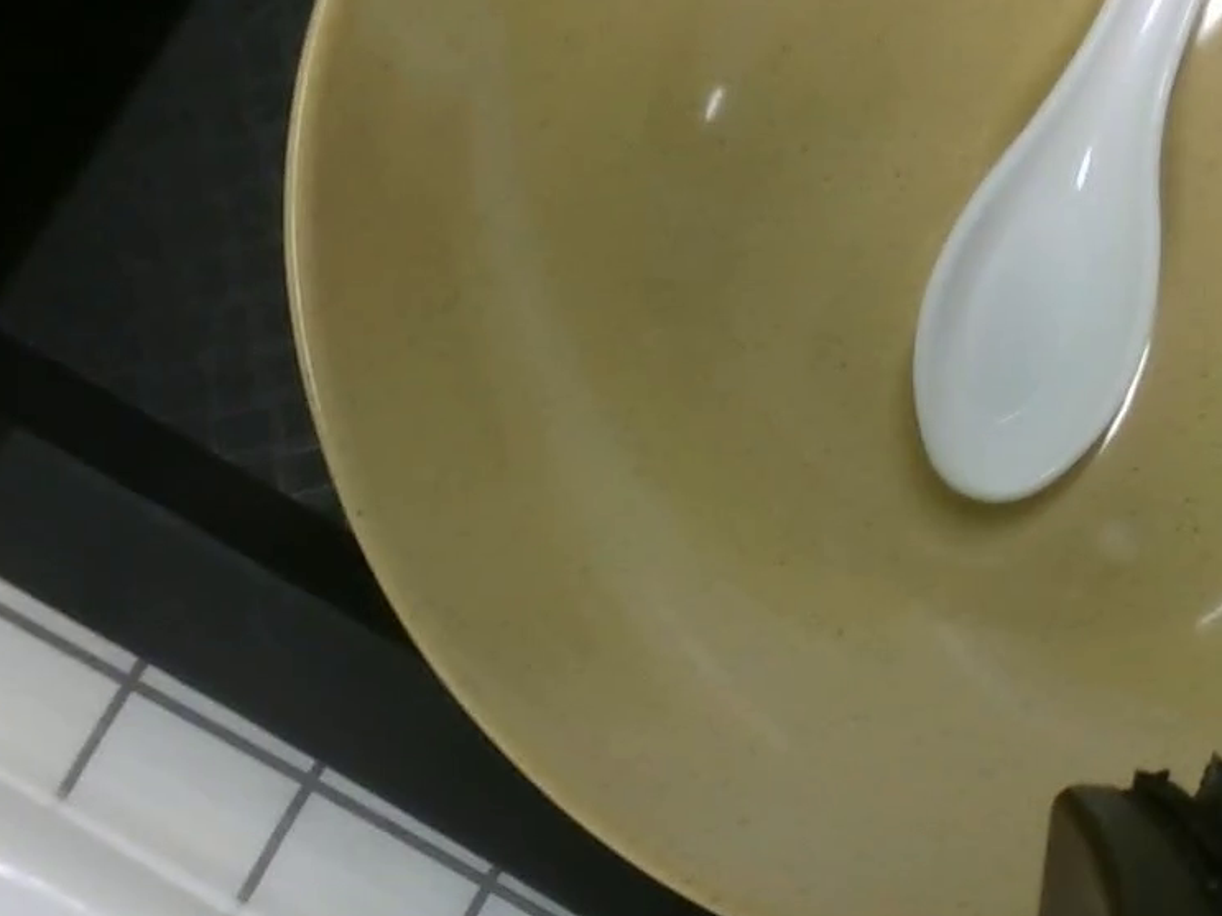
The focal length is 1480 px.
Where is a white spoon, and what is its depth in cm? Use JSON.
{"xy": [1036, 324], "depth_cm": 27.3}
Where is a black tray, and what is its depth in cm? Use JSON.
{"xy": [102, 244], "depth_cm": 29.4}
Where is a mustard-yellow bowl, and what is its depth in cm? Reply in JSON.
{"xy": [709, 410], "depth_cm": 26.8}
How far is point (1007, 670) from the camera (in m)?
0.26
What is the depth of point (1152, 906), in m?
0.10
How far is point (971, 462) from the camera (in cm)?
27.4
